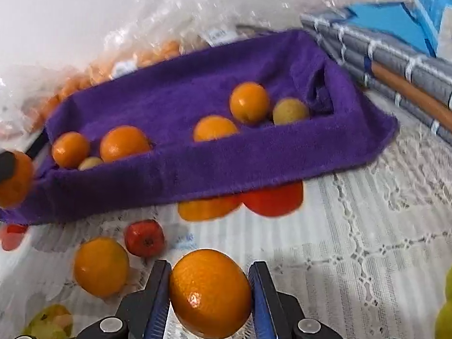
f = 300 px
- Find the depth of the purple towel. (in inches) A rough figure will do. Leave out the unit.
= 13
- Does the large orange at <211, 299> measure less than 0.57 inches from side to side? (yes/no)
= no
